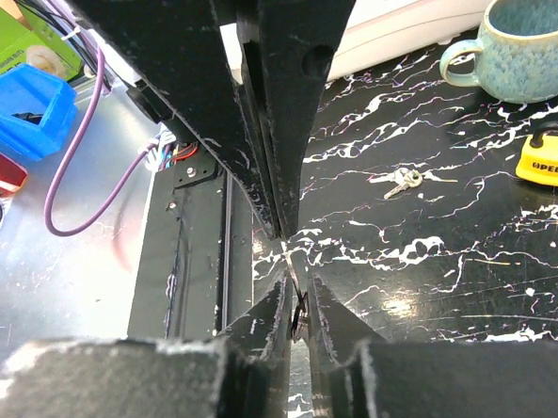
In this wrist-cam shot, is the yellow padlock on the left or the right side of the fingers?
right
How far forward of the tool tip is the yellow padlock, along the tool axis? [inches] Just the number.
6.6
